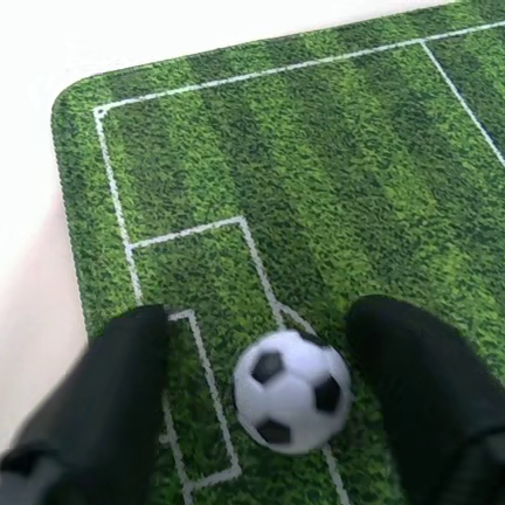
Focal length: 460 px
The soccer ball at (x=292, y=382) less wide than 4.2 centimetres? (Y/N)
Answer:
Y
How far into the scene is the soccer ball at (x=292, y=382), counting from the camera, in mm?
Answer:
roughly 88 millimetres
